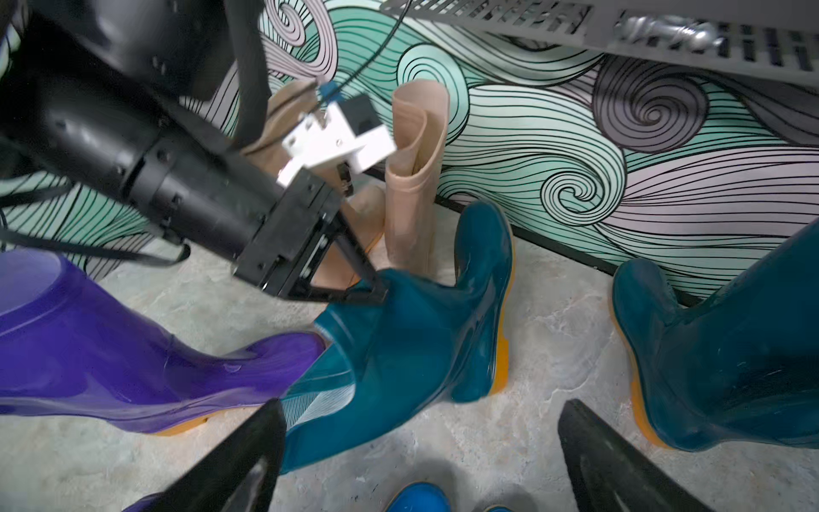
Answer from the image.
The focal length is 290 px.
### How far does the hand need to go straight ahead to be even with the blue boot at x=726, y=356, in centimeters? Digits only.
12.9

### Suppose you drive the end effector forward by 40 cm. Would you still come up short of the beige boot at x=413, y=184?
no

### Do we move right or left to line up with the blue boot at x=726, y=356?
right

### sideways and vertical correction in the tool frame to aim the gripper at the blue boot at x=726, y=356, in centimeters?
right 27.3, down 10.2

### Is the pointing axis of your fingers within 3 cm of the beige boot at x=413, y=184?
yes

